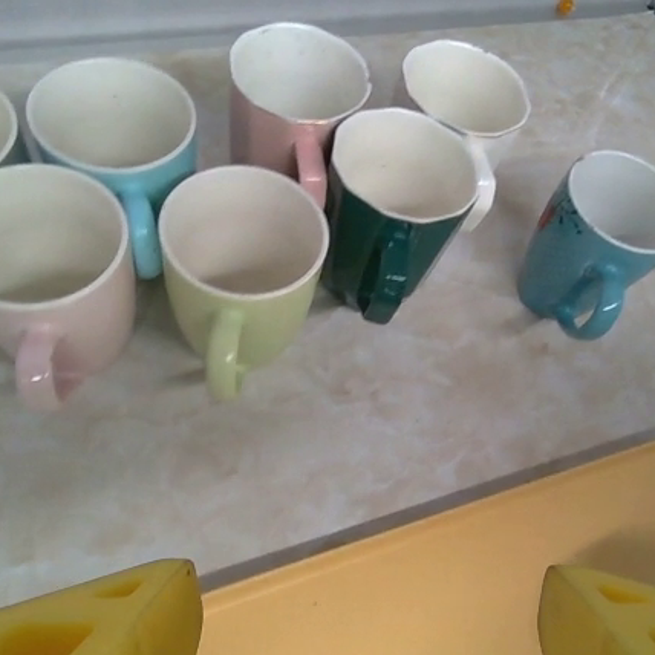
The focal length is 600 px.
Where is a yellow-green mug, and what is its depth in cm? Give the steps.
Position in the image: (242, 245)
Endpoints: (171, 300), (326, 248)
Apparent span = √((326 - 171)² + (300 - 248)²) = 163 px
True span ≈ 8.2 cm
Distance = focal length × true span / apparent span = 600 × 8.2 / 163 = 30.2 cm
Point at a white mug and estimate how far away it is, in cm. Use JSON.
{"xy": [465, 92], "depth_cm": 40.0}
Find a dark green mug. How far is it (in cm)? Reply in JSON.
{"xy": [400, 184], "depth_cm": 36.4}
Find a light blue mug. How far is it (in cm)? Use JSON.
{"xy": [117, 123], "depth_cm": 34.1}
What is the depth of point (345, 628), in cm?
31.5
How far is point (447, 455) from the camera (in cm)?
37.8
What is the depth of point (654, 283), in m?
0.49
